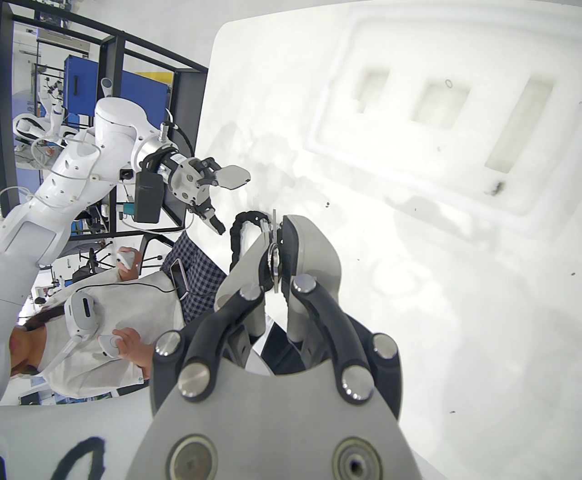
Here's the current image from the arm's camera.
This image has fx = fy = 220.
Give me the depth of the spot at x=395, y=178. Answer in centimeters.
Approximately 27.5 cm
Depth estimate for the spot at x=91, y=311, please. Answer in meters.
Approximately 0.641 m
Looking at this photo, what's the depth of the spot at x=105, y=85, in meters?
Approximately 0.777 m
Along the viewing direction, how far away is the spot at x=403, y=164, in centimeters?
Approximately 26.9 cm
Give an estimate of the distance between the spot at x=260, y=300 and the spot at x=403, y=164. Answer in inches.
Approximately 10.5 in
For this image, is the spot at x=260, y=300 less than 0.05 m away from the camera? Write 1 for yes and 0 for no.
0
